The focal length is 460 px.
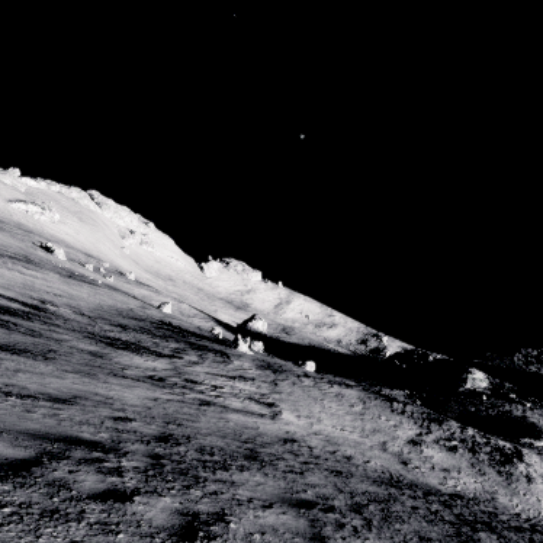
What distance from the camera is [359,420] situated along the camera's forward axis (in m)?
23.6

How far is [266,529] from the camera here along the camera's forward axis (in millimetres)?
6493

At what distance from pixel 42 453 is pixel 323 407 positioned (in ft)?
60.9

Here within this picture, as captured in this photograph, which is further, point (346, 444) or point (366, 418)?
point (366, 418)

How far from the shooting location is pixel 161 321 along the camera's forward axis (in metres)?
38.9

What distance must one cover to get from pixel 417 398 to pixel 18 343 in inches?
1563

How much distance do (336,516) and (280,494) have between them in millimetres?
1074

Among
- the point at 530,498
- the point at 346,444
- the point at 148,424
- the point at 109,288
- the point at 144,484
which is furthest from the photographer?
the point at 109,288

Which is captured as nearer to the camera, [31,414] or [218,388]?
[31,414]

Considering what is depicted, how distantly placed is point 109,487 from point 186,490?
4.23 feet

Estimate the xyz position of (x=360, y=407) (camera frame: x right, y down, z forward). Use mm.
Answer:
(5303, 7954, 26375)

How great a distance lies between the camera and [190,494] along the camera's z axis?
6.90 m

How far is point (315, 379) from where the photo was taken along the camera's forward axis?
102ft

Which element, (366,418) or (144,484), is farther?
(366,418)

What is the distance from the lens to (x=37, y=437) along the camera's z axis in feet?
23.3

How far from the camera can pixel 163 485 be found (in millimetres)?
6881

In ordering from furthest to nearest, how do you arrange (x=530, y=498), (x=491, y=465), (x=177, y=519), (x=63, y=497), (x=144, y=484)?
1. (x=491, y=465)
2. (x=530, y=498)
3. (x=144, y=484)
4. (x=177, y=519)
5. (x=63, y=497)

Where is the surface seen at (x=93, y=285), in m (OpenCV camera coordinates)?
(-16.00, 1.43, 44.97)

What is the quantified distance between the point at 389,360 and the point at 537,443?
138ft

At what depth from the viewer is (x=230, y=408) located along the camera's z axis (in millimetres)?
16955

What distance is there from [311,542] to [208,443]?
4.43 metres

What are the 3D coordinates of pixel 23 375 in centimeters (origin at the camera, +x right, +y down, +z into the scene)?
(-522, 227, 1063)

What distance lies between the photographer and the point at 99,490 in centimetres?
595
